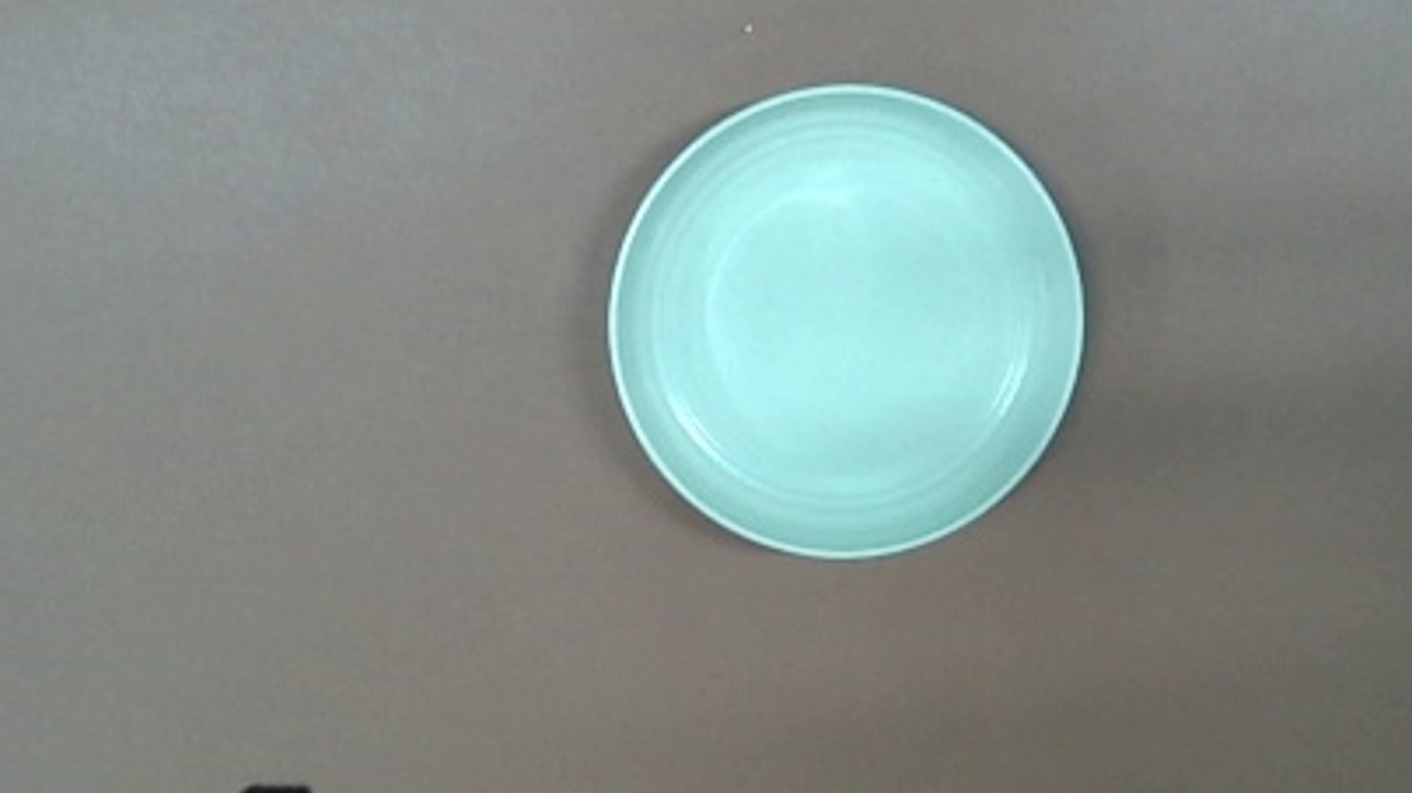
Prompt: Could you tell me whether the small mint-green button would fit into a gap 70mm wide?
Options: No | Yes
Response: No

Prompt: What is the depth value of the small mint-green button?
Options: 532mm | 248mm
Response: 532mm

